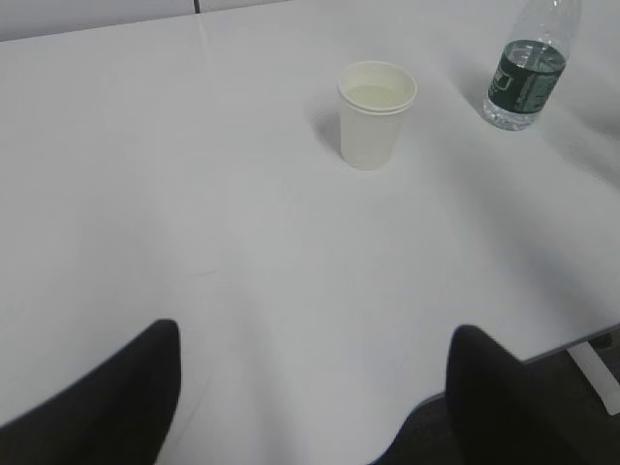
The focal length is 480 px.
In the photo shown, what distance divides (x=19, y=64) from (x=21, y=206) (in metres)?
0.238

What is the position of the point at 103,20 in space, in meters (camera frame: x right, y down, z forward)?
(-0.276, -0.262, 0.642)

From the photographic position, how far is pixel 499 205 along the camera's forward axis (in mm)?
446

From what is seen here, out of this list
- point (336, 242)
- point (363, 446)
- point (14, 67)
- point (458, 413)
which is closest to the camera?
point (458, 413)

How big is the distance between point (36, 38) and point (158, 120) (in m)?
0.238

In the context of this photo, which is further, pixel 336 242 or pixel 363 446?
pixel 336 242

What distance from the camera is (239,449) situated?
12.09 inches

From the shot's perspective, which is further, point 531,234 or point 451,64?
point 451,64

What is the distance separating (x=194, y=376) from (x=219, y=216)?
0.146 m

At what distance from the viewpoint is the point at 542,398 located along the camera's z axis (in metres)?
0.082

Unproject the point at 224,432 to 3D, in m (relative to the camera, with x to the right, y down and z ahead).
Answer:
(-0.056, 0.141, 0.313)

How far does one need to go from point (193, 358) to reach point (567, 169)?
0.397 m

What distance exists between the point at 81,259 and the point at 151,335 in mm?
334

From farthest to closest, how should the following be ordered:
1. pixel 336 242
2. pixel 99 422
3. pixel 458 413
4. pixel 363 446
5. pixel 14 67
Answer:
pixel 14 67 > pixel 336 242 > pixel 363 446 > pixel 458 413 > pixel 99 422

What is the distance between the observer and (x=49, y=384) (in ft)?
1.083

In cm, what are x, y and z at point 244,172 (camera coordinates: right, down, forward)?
(-6.4, -4.3, 46.7)

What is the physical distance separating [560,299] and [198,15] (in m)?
0.560

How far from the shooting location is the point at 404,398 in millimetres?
330

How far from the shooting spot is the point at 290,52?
603 millimetres

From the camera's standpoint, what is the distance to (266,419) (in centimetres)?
31.9

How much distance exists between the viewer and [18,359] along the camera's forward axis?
1.117 feet

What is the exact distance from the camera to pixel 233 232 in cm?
42.0

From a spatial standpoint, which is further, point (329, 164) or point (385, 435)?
point (329, 164)
